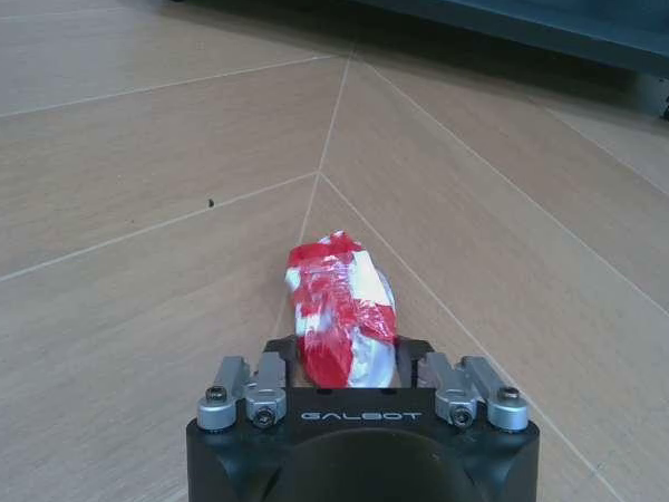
[request] Estimate depth: the point at (448, 86).
[reply] Approximately 0.441 m
[request] please estimate depth for the point at (219, 54)
[reply] Approximately 0.396 m
[request] depth check: the crumpled red-and-white can near (341, 308) vs the point at (530, 71), which is farther
[reply] The point at (530, 71)
[request] farther from camera: the point at (523, 283) or the point at (188, 316)?
[reply] The point at (523, 283)
[request] I'd like to know which is nearer the camera: the point at (537, 412) or the point at (525, 248).
[reply] The point at (537, 412)
[request] how far between the crumpled red-and-white can near (341, 308) and the point at (525, 248)
[reply] Approximately 0.181 m
